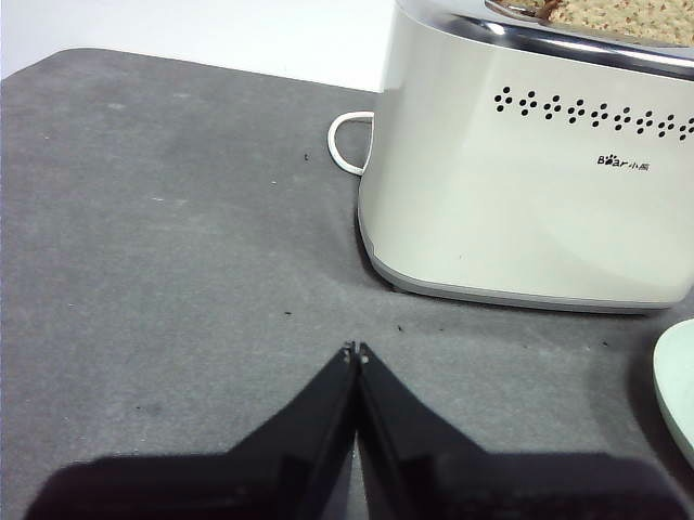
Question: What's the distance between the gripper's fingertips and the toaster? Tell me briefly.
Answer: Straight-line range from the fingertips to the toaster: 19.4 cm.

